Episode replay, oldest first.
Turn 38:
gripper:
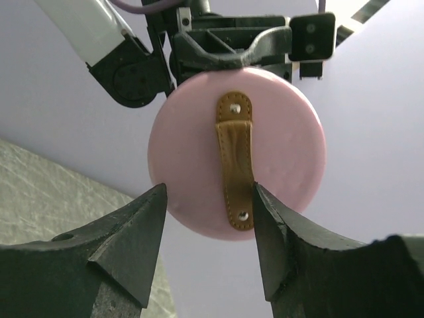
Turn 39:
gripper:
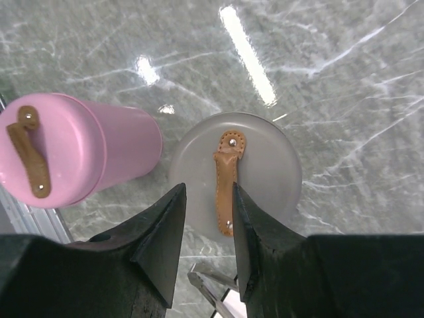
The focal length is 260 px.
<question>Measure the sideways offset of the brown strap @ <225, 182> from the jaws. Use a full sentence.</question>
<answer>To line the gripper up with the brown strap @ <225, 182>, it needs to move 1.1 centimetres right.</answer>
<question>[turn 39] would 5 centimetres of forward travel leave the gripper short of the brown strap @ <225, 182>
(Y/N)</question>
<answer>N</answer>
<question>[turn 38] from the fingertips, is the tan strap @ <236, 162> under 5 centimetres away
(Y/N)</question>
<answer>Y</answer>
